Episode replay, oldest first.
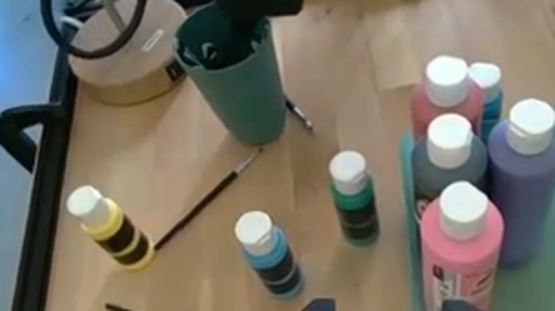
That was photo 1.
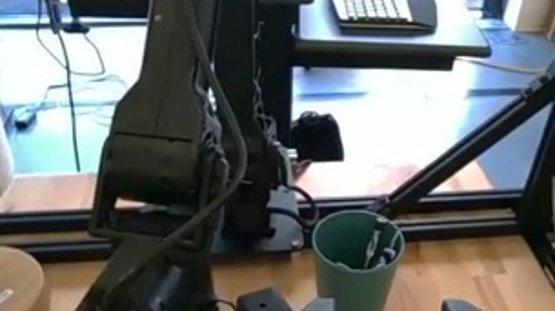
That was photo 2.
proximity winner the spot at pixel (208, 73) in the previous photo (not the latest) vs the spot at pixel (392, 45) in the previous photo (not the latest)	The spot at pixel (208, 73) in the previous photo (not the latest).
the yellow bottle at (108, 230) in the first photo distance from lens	492 millimeters.
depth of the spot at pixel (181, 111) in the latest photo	391 millimeters.
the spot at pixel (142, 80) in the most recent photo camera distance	401 millimeters.
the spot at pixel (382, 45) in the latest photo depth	1054 millimeters.
